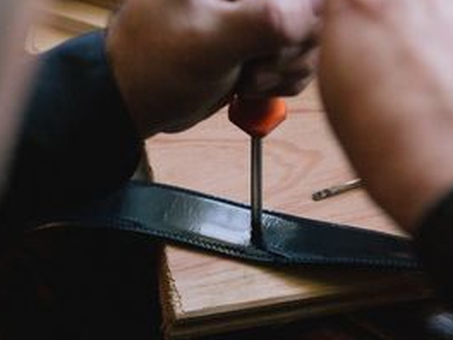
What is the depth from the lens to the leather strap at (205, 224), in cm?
68.9
